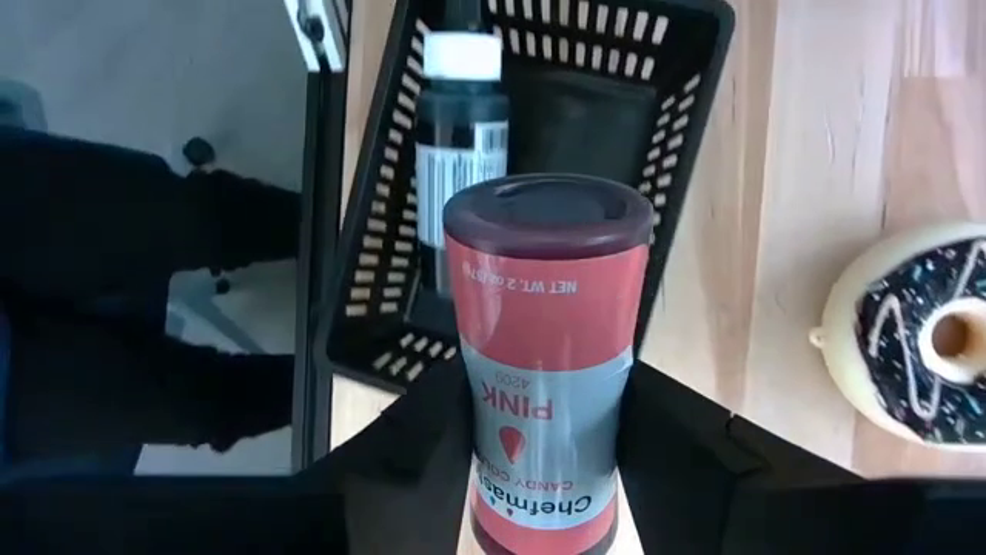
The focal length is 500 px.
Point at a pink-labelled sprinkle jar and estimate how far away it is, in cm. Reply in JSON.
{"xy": [538, 370], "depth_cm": 7.7}
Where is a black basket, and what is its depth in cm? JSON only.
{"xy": [677, 93], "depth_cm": 18.9}
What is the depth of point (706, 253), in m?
0.209
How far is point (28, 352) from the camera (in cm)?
28.6
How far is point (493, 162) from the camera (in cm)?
17.0
